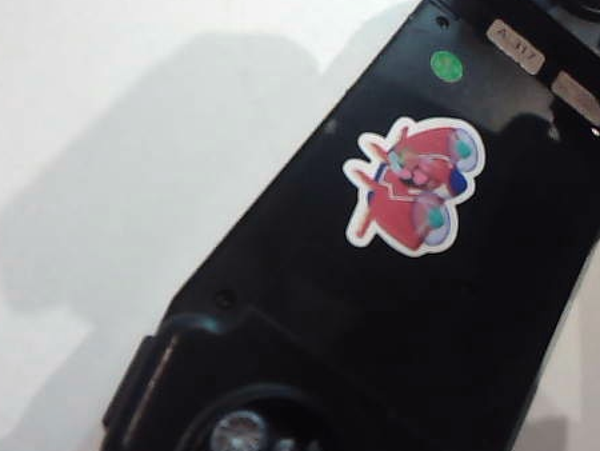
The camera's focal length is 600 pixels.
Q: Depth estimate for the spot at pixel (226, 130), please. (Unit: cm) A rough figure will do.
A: 17 centimeters
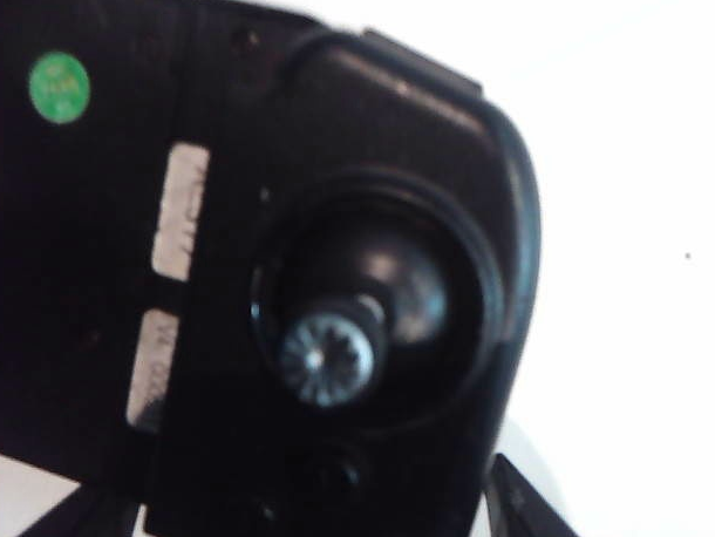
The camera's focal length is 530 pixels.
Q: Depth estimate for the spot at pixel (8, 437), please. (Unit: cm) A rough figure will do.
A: 8 centimeters
